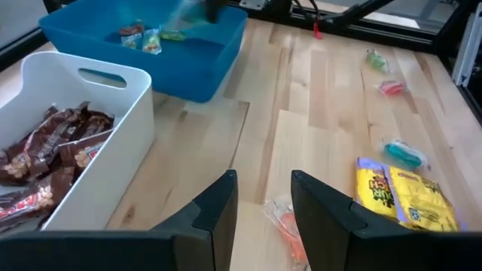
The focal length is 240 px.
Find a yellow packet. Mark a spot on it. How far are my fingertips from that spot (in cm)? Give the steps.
Where the fingertips would meet: at (265, 180), depth ≈ 11.0 cm
Yellow packet: at (373, 193), depth ≈ 26.7 cm
Ahead = object depth − fingertip depth = 26.7 − 11.0 = 15.7 cm
Right of the fingertips ≈ 13.4 cm
Down from the fingertips ≈ 4.2 cm
Distance = √(ahead² + right² + down²) = √(15.7² + 13.4² + 4.2²) = 21.1 cm
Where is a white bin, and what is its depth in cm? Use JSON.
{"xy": [56, 85], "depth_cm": 27.8}
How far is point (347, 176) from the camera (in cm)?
29.4
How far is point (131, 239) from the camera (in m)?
0.035
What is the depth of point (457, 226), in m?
0.250
